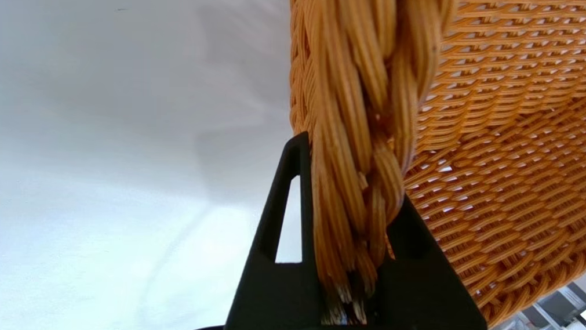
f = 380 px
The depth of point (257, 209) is 251 mm.
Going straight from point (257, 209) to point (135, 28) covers 141 mm.
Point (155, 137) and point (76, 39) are 55 mm apart.
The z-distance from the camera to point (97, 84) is 148 mm.
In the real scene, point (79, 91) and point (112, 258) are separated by 111 mm, point to point.
